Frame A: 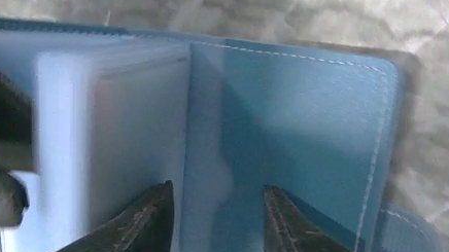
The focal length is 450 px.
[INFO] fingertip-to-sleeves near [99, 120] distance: 0.048 metres
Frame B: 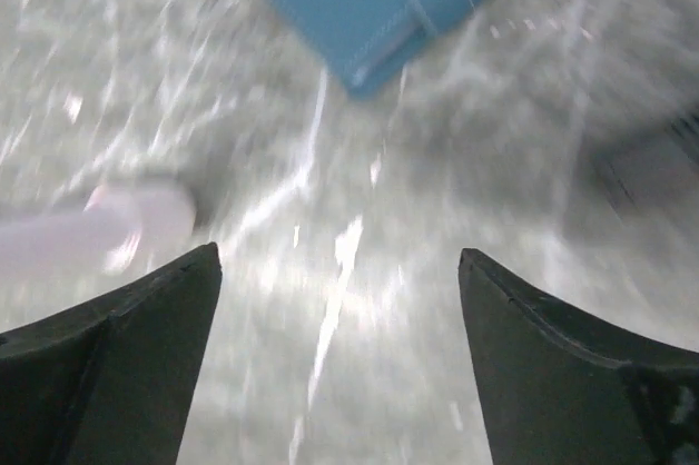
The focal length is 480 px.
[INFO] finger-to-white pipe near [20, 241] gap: 0.123 metres
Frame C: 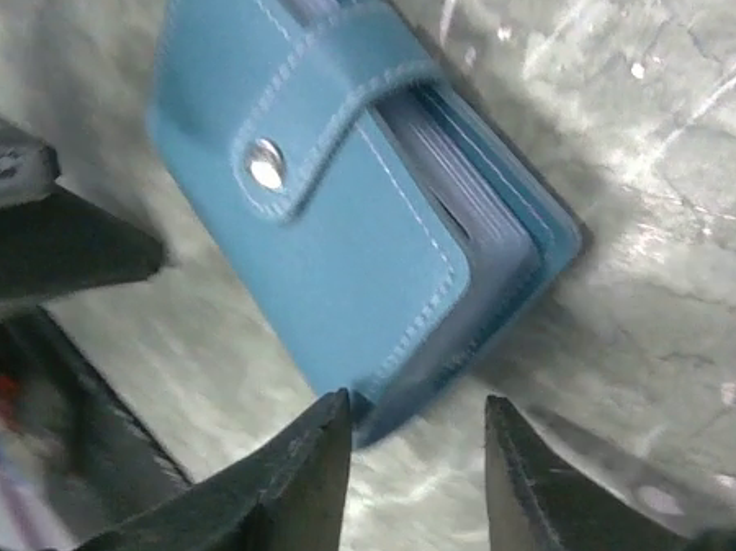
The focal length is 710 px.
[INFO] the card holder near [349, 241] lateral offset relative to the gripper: left by 0.013 metres
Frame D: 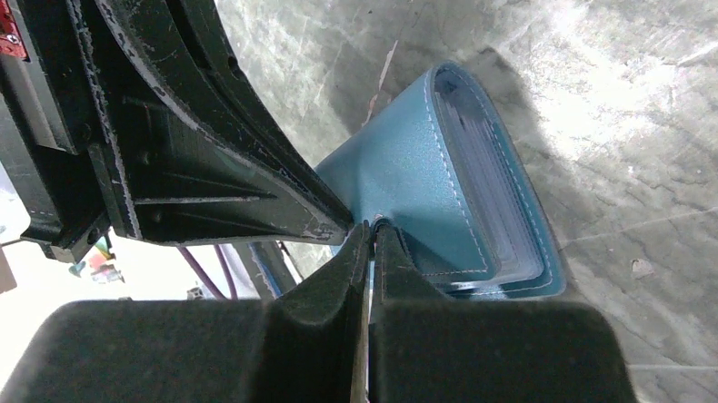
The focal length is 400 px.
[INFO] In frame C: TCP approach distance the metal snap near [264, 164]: 0.039 metres
